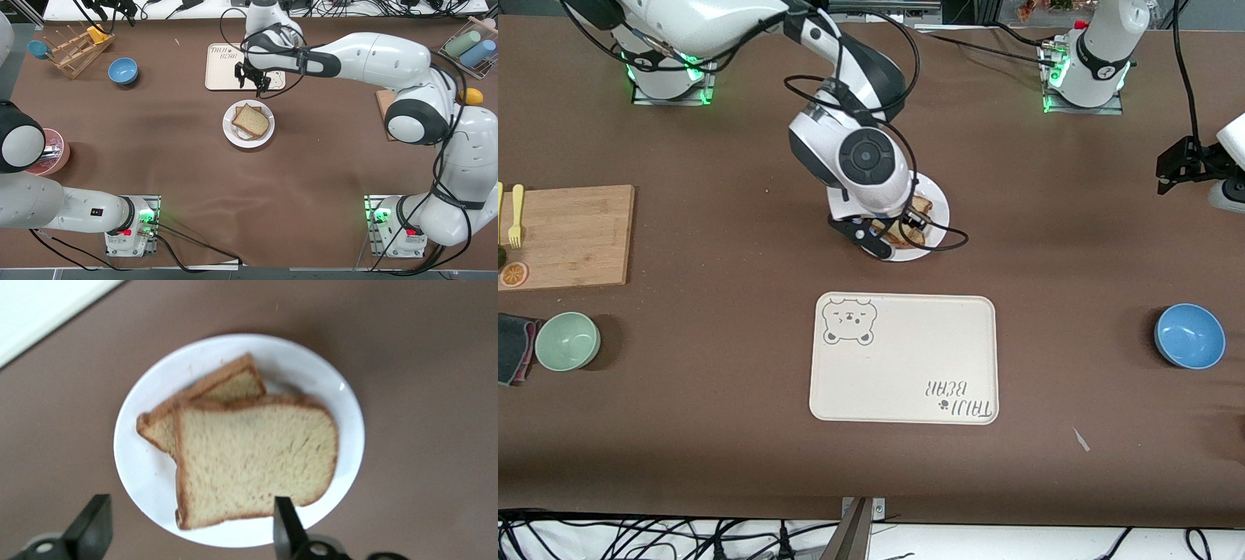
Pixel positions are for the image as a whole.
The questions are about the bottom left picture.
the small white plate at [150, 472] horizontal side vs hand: Left
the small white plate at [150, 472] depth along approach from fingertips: 167 mm
